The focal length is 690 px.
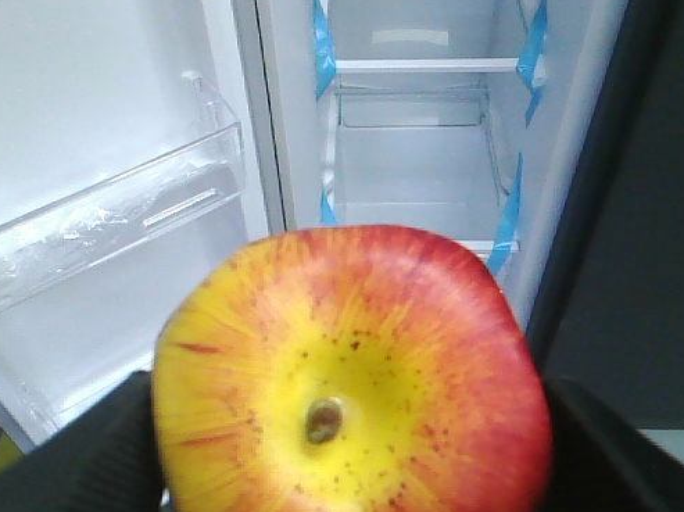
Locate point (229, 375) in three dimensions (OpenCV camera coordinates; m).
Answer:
(-0.016, 0.017, 0.101)

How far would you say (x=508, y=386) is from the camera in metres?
0.102

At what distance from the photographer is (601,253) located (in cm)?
86.4

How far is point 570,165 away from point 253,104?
403 mm

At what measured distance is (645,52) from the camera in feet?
2.192

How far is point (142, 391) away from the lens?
0.349ft

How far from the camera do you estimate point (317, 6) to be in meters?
0.890

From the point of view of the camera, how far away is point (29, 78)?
551 millimetres

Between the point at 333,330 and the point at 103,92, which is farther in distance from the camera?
the point at 103,92

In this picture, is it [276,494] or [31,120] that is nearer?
[276,494]

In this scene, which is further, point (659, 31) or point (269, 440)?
point (659, 31)

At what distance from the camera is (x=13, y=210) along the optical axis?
613 mm

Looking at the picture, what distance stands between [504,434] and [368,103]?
4.050 feet

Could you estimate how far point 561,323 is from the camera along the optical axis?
3.231 feet

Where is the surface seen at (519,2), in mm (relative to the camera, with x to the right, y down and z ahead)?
(252, -361, 968)

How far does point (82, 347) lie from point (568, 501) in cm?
74.5

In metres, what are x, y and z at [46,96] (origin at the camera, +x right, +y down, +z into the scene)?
(-0.240, -0.130, 0.567)

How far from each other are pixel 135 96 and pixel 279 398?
56.8cm

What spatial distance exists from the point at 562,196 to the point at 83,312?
596 mm

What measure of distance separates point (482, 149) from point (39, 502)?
122.4 centimetres

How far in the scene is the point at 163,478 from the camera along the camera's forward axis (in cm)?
11.1

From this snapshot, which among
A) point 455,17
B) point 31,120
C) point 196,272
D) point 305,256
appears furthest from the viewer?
point 455,17

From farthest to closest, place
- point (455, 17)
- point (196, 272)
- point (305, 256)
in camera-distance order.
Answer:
point (455, 17) > point (196, 272) > point (305, 256)
